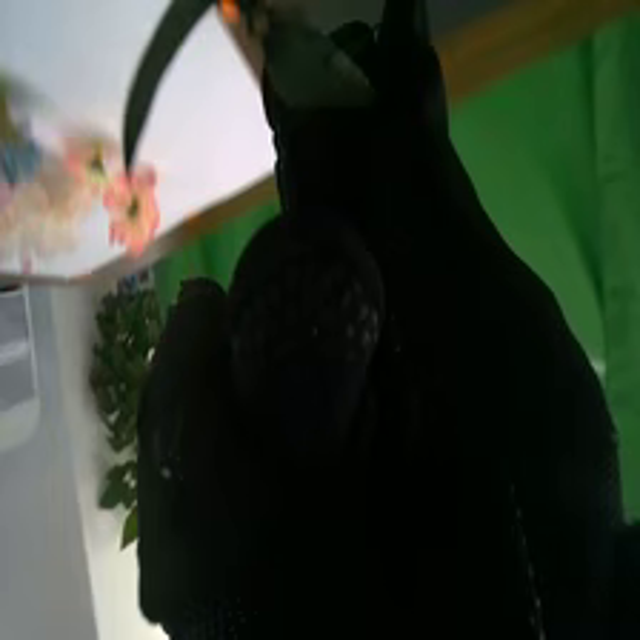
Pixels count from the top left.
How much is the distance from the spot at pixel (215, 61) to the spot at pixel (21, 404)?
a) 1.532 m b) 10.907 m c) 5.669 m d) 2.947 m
d)
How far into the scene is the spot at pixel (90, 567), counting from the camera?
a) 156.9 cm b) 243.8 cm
b)
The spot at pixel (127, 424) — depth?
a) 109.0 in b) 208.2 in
a)
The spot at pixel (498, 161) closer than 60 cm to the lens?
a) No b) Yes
a)
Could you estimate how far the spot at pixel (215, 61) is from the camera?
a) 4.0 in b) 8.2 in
b)
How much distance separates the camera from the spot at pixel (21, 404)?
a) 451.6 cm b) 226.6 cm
b)
